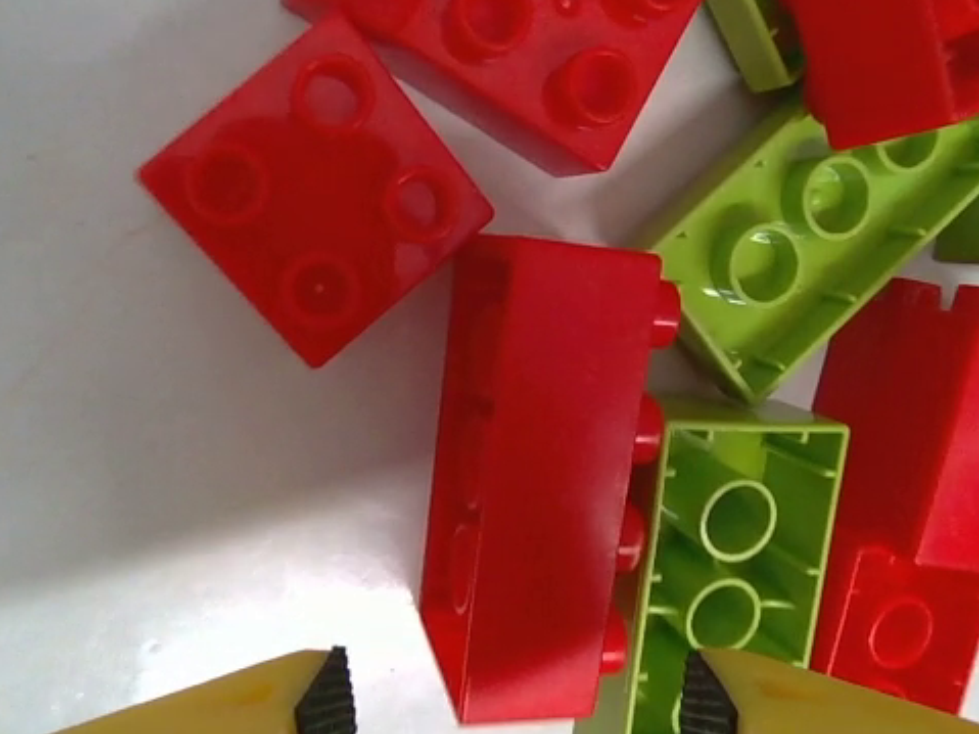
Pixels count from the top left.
Q: Suppose the long red brick @ x=532, y=473 stays put and the lime brick @ x=726, y=595 is blown away from it. Would the lime brick @ x=726, y=595 drift to the right in the photo? Answer in JSON.
A: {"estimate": "yes"}
Q: In standard pixel coordinates, does the lime brick @ x=726, y=595 have a larger x-coordinate than the wider red brick @ x=501, y=13? Answer in JSON.
A: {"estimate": "yes"}
Q: If the square red brick @ x=313, y=187 were dragged vertically to the bottom of the photo, would the bottom-right quarter contain it? Answer in JSON.
A: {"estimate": "no"}
Q: Scanning the image right to left, which of the square red brick @ x=313, y=187 or the long red brick @ x=532, y=473 would the arm reach last? Answer in JSON.
A: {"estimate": "the square red brick"}
